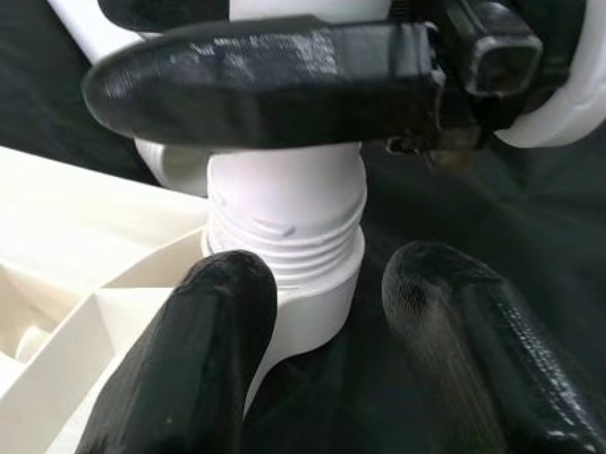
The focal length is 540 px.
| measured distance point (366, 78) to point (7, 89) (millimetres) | 277 |
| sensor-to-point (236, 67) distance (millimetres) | 89 |
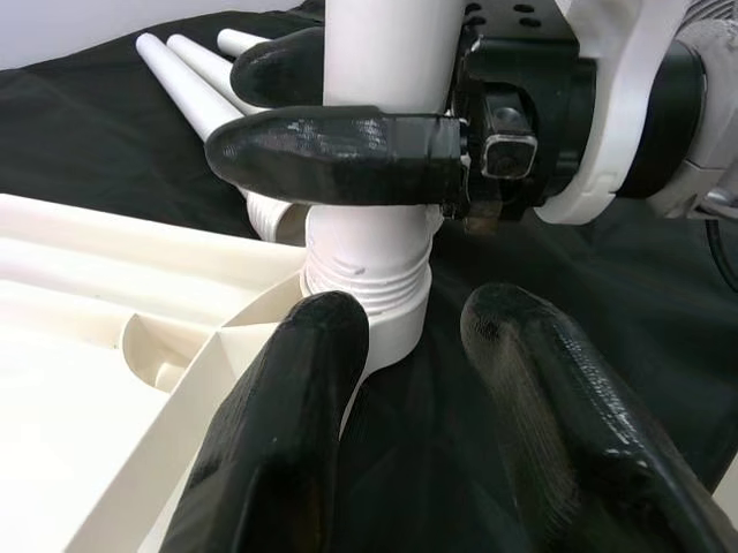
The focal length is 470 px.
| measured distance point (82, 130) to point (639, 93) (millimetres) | 371 |
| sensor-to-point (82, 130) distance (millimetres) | 342 |
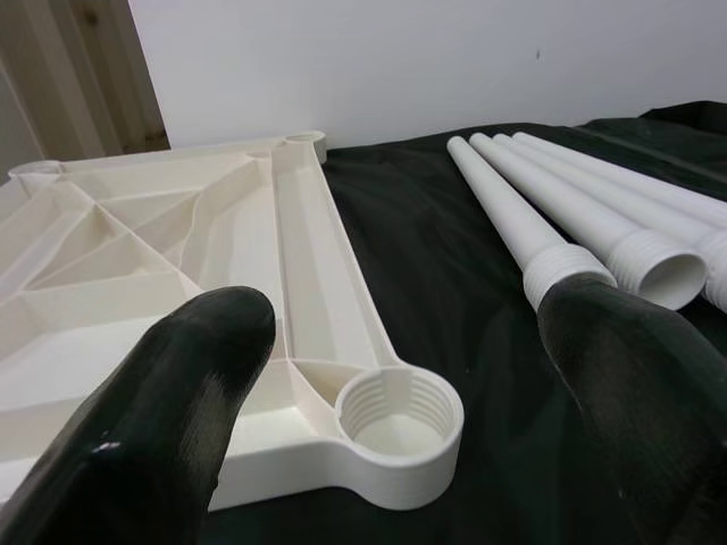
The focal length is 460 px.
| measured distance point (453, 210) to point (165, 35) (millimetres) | 408 |
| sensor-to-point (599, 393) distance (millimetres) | 81 |
